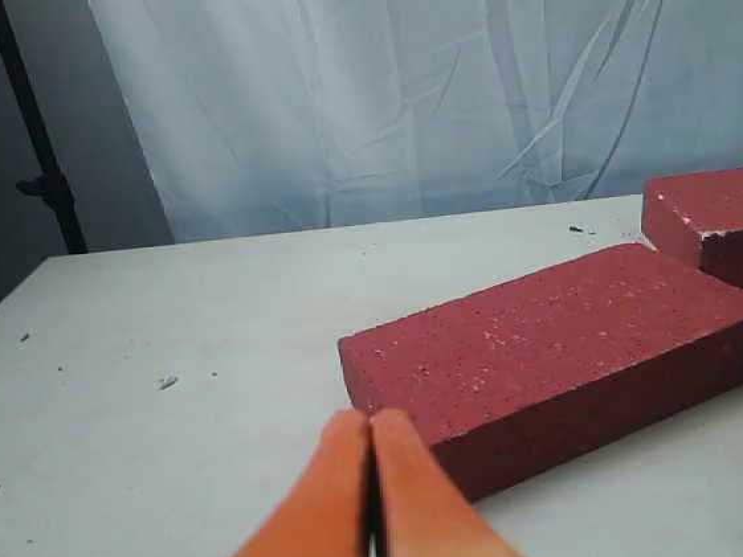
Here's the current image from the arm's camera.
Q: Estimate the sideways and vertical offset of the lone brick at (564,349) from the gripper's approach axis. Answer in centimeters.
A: Right 11.2 cm, then down 9.1 cm
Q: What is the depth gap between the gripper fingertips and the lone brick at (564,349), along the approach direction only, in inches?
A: Approximately 9.2 in
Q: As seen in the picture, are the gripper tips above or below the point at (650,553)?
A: Above
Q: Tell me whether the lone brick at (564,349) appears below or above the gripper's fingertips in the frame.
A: Above
